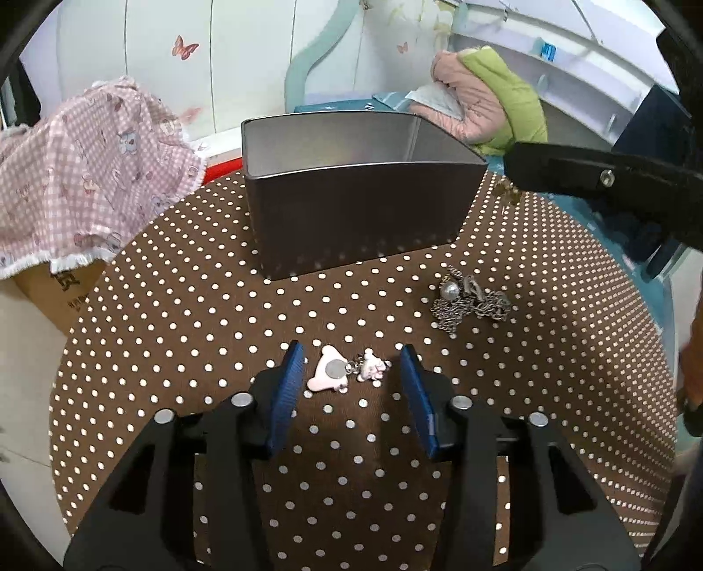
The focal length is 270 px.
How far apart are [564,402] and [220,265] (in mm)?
238

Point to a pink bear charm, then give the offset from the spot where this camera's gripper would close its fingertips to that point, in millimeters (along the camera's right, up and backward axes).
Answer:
(333, 370), offset (-8, -6, 10)

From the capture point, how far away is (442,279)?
16.8cm

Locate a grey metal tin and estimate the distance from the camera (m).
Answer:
(352, 207), 0.134 m

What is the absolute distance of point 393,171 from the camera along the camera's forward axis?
0.12 m

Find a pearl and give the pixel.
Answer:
(470, 299)

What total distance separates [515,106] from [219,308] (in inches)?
53.93

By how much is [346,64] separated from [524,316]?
1.57 m

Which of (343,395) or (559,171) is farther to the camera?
(343,395)

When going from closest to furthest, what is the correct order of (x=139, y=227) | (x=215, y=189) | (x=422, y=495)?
(x=422, y=495) < (x=215, y=189) < (x=139, y=227)

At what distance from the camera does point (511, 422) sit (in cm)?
6.4

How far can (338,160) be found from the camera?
207 millimetres

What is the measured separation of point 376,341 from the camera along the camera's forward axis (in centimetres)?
13.7

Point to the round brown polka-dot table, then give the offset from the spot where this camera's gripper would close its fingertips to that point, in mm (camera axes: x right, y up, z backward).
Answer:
(176, 308), offset (-104, 20, -5)

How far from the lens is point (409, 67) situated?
1.29 meters

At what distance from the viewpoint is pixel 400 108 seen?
127.4 centimetres

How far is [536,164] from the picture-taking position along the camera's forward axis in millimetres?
72

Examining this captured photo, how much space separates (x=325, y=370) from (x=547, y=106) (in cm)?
177.5

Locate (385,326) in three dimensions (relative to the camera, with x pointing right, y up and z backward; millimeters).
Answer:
(19, -24, -144)

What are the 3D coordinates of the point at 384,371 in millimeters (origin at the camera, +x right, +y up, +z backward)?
(16, -44, -127)

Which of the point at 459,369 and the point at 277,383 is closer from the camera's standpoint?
the point at 277,383
